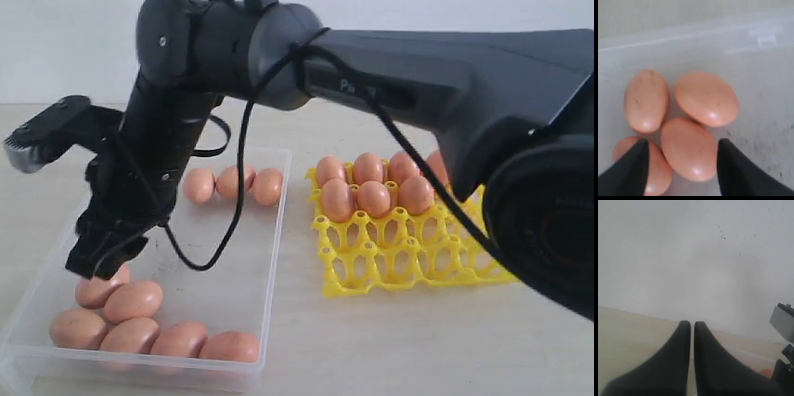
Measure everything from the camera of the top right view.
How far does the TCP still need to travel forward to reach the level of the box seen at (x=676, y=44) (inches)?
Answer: 4.8in.
